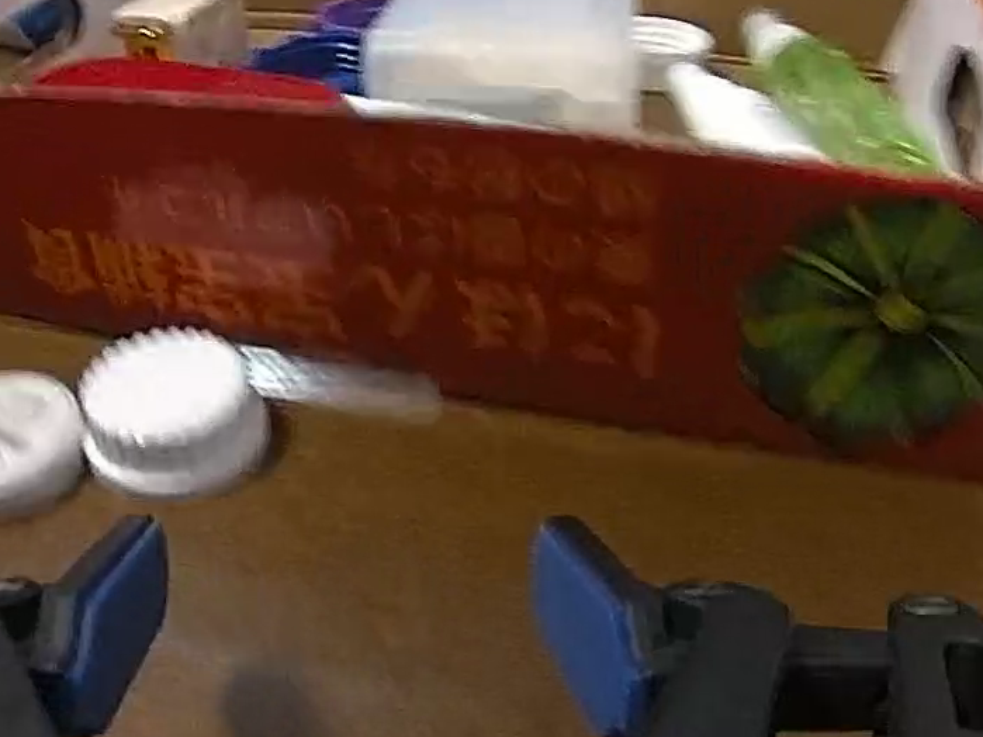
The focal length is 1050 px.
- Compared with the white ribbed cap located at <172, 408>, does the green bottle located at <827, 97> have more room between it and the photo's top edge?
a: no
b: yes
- a: no
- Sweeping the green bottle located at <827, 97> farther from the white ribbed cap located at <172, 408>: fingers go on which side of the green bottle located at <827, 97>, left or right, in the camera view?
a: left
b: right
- a: left
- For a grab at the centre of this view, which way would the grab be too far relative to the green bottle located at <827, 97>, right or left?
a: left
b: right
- a: left
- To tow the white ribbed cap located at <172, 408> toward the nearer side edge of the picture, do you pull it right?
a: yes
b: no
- b: no
